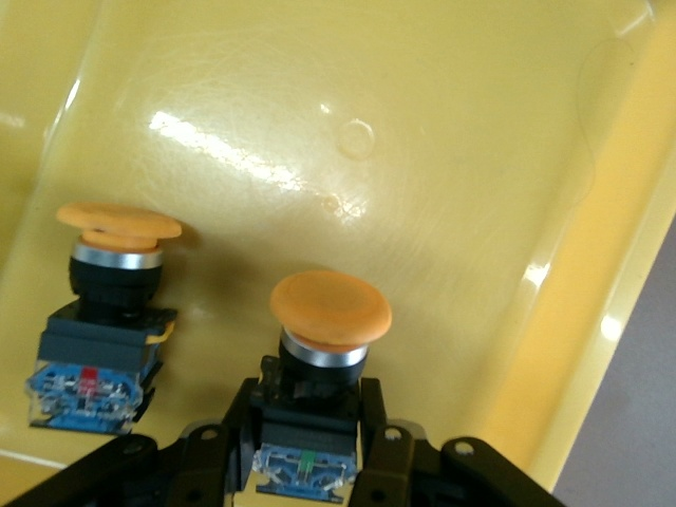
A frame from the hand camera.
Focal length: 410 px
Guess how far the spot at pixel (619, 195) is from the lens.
The spot at pixel (619, 195) lies at roughly 18.0 centimeters from the camera.

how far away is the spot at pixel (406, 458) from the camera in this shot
The camera's distance to the spot at pixel (406, 458) comes out to 10.6 centimeters.

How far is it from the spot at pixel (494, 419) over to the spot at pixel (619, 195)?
From the spot at pixel (494, 419) to the spot at pixel (619, 195) it is 11.7 centimeters.

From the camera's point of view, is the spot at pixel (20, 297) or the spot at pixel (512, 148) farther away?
When the spot at pixel (512, 148) and the spot at pixel (20, 297) are compared by camera distance, the farther is the spot at pixel (512, 148).

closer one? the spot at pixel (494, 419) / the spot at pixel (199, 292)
Weighing the spot at pixel (494, 419) against the spot at pixel (199, 292) for camera distance, the nearer is the spot at pixel (199, 292).

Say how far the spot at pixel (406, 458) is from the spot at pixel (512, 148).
The estimated distance from the spot at pixel (512, 148) to the spot at pixel (406, 458) is 14.1 centimeters.

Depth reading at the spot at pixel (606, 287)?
Relative to the camera, the spot at pixel (606, 287) sits at a depth of 17.7 centimeters.

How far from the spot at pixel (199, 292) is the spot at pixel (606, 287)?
The direct distance between the spot at pixel (606, 287) and the spot at pixel (199, 292) works out to 17.5 centimeters.

